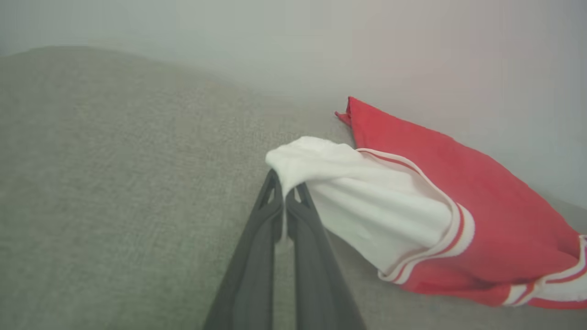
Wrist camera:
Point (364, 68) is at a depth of 37.2 cm.
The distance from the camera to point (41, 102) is 17.9 cm.
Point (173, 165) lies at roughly 17.1 cm from the camera.
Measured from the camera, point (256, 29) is 36.2 cm away.
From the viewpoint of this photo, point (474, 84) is 35.4 cm away.
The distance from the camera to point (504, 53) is 31.5 cm.
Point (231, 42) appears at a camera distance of 38.4 cm.
